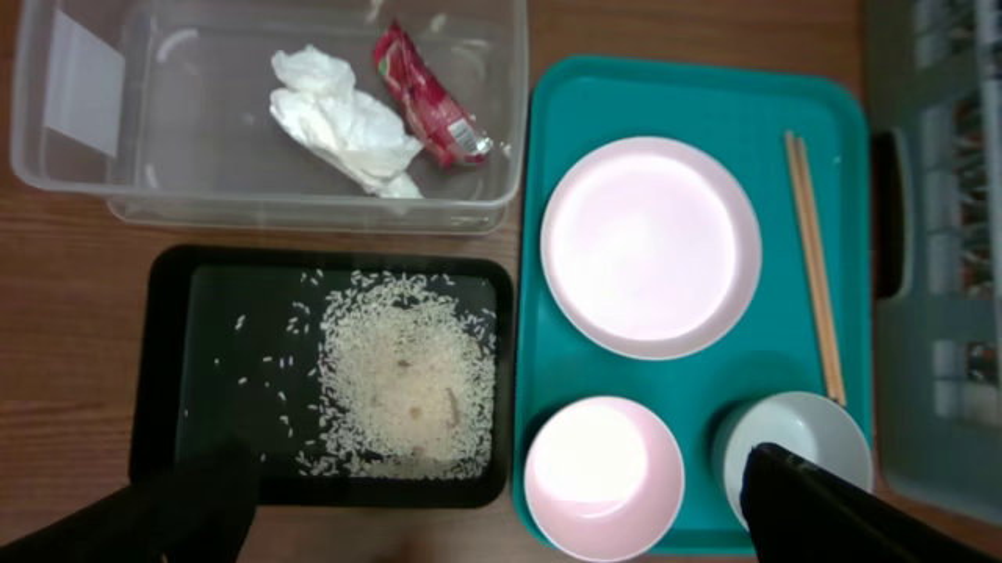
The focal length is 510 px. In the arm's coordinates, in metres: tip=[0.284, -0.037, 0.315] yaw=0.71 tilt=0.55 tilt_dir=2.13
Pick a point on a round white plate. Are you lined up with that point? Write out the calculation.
Round white plate: pixel (652, 240)
Going straight down, the gripper lands at: (463, 360)
Offset right in the picture ≈ 0.159 m
Offset up in the picture ≈ 0.102 m
Picture right, in the arm's axes = (cos(yaw), sin(yaw)) = (cos(0.71), sin(0.71)) = (0.758, 0.652)
Picture up, in the arm's axes = (-sin(yaw), cos(yaw)) = (-0.652, 0.758)
Move = offset right * picture right + offset up * picture up = 0.159 * (0.758, 0.652) + 0.102 * (-0.652, 0.758) = (0.054, 0.181) m
Target = tip + move = (0.284, -0.037) + (0.054, 0.181) = (0.338, 0.144) m
Distance to move = sqrt(0.054^2 + 0.181^2) = 0.189 m
Lined up (within 0.02 m)? 0.189 >= 0.02, so no
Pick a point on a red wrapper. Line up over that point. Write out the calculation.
Red wrapper: pixel (440, 122)
Going straight down, the gripper lands at: (463, 360)
Offset right in the picture ≈ -0.021 m
Offset up in the picture ≈ 0.193 m
Picture right, in the arm's axes = (cos(yaw), sin(yaw)) = (cos(0.71), sin(0.71)) = (0.758, 0.652)
Picture up, in the arm's axes = (-sin(yaw), cos(yaw)) = (-0.652, 0.758)
Move = offset right * picture right + offset up * picture up = -0.021 * (0.758, 0.652) + 0.193 * (-0.652, 0.758) = (-0.142, 0.133) m
Target = tip + move = (0.284, -0.037) + (-0.142, 0.133) = (0.142, 0.096) m
Distance to move = sqrt((-0.142)^2 + 0.133^2) = 0.195 m
Lined up already (within 0.02 m)? 0.195 >= 0.02, so no
